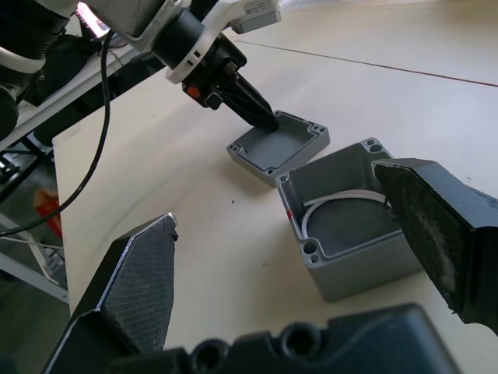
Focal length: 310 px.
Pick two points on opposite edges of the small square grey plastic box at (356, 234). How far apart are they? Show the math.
True size ≈ 9.3 cm
Edges: (328, 155), (375, 286)
Size in pixels = √((375 − 328)² + (286 − 155)²) = 139 px
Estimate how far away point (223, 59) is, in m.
0.281
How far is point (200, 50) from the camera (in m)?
0.264
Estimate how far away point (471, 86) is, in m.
0.275
